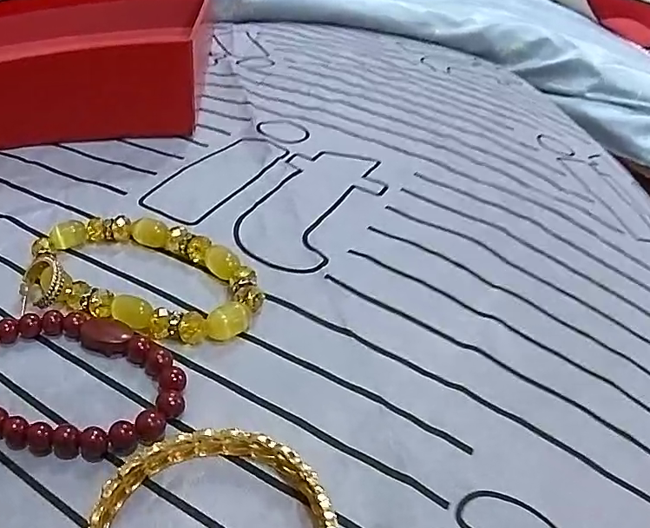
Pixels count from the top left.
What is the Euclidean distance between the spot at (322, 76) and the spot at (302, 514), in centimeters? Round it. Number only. 30
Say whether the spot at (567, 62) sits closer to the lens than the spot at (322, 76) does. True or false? false
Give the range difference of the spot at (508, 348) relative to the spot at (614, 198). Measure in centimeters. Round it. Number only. -11
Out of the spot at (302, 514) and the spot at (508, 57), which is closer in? spot at (302, 514)
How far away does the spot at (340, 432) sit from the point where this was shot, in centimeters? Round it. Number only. 14
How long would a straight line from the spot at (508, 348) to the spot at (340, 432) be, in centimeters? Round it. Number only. 7
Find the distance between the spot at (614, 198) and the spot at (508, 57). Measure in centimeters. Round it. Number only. 28
